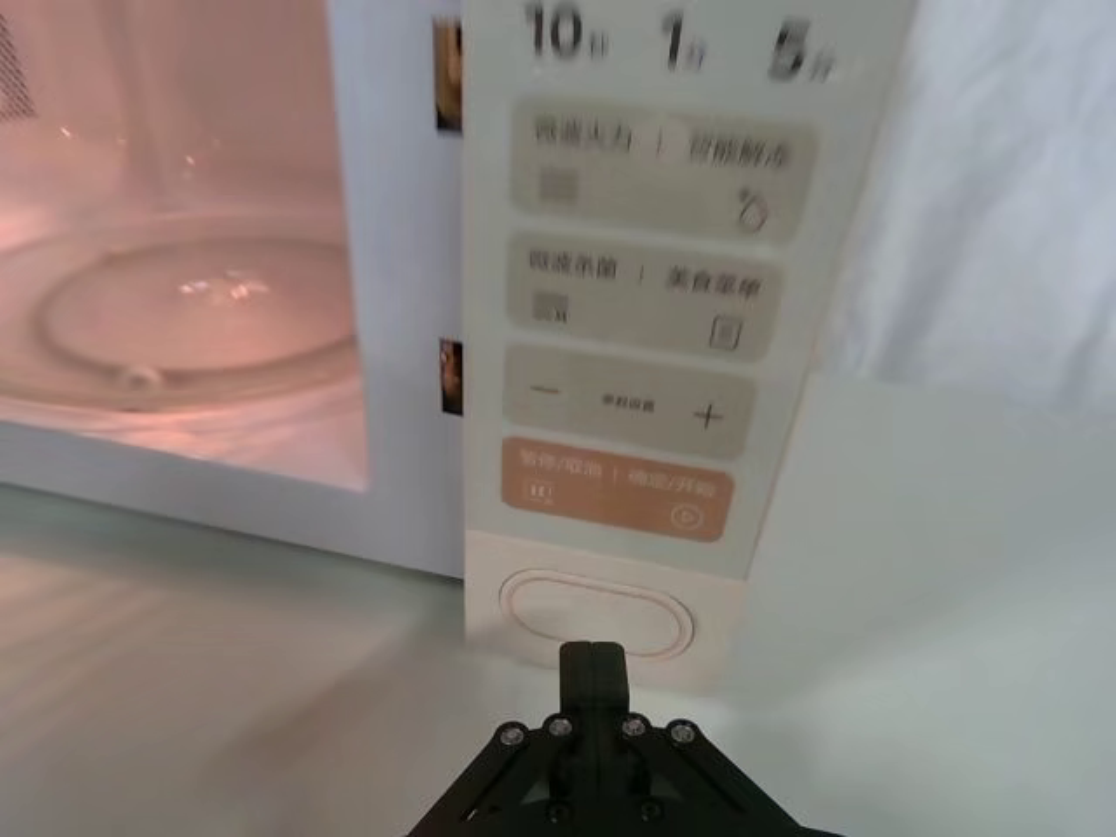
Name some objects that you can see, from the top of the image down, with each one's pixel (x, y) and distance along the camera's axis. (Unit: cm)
white microwave oven: [231, 244], 40.0 cm
white cloth: [982, 257], 46.6 cm
glass turntable plate: [176, 311], 32.7 cm

